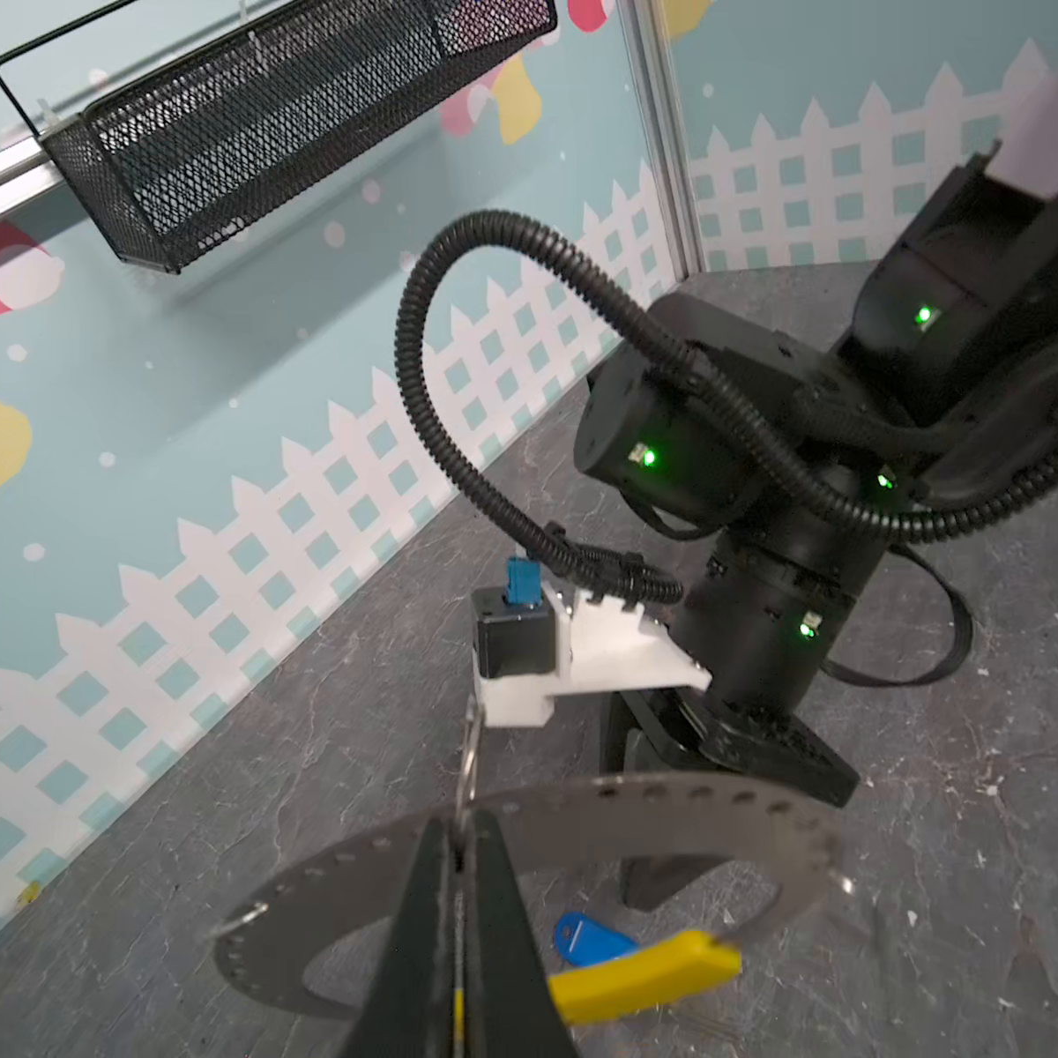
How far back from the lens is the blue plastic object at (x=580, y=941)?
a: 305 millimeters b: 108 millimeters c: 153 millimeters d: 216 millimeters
a
